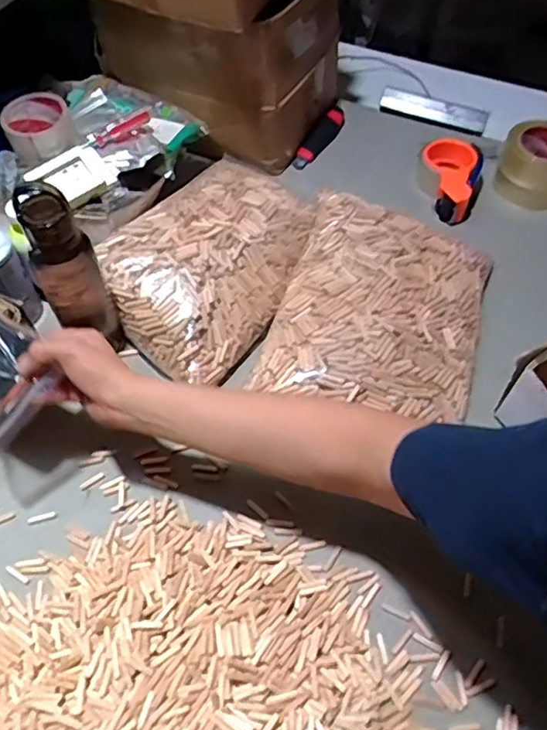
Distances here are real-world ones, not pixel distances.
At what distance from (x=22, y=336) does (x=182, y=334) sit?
194 millimetres

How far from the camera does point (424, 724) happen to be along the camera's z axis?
1.781ft

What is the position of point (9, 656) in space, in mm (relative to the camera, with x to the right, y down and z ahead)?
(-249, 275, 562)

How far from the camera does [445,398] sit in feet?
2.29

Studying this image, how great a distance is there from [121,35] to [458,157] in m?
0.57

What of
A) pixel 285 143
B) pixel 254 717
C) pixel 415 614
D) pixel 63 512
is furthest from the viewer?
pixel 285 143

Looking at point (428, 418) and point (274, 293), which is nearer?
point (428, 418)

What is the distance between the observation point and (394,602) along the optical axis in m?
0.60

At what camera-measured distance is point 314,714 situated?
0.52 m

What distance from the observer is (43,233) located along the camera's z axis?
60.4cm

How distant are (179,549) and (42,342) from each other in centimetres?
24.9

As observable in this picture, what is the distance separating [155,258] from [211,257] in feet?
0.23

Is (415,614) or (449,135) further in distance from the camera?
(449,135)

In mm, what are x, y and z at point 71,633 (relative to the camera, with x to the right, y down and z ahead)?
(-193, 256, 568)

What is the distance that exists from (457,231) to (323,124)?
35.9 cm

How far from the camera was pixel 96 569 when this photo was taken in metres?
0.61

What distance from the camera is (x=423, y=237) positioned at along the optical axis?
77.2 centimetres

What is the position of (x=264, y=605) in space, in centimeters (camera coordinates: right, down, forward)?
(-0.9, 23.5, 58.0)

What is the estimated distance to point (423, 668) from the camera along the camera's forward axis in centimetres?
56.6

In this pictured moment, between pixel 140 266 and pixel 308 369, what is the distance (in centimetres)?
25.4

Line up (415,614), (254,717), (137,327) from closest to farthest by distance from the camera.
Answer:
(254,717), (415,614), (137,327)

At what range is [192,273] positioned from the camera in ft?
2.42

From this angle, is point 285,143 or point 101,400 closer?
point 101,400
